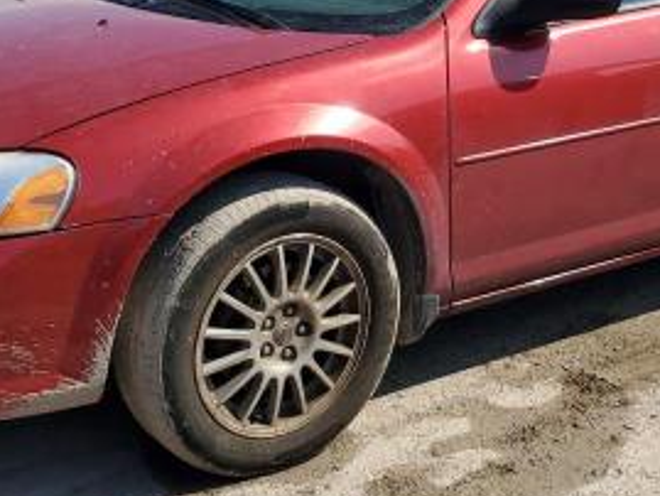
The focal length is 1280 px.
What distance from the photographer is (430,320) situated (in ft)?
11.4

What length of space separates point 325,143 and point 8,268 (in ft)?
2.64

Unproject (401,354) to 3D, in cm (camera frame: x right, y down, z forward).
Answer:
(22, 33, 398)

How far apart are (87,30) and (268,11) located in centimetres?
49

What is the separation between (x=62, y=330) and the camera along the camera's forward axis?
2.88 metres

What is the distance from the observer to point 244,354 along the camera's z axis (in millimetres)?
3092

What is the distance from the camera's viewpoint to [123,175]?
2.86 m

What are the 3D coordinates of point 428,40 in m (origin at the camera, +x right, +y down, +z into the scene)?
(0.26, -0.54, 3.29)

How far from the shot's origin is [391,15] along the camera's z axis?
336 cm

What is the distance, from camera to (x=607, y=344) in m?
4.05

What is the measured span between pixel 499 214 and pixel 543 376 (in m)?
0.61

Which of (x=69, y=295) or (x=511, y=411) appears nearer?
(x=69, y=295)

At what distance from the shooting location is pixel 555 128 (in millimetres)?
3490

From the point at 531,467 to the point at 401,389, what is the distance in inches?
21.9

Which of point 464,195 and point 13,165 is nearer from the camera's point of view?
point 13,165

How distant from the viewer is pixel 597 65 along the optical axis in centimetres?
354

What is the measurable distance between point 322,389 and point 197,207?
61 centimetres

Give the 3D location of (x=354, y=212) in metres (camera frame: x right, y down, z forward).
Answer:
(0.06, -0.09, 3.15)

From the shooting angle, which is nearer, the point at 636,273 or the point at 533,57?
the point at 533,57

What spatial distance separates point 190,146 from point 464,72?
82 cm

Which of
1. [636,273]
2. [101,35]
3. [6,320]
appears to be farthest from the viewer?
[636,273]

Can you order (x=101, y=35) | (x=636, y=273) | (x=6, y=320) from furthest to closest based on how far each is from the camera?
(x=636, y=273)
(x=101, y=35)
(x=6, y=320)

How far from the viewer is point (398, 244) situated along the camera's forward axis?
3371 millimetres
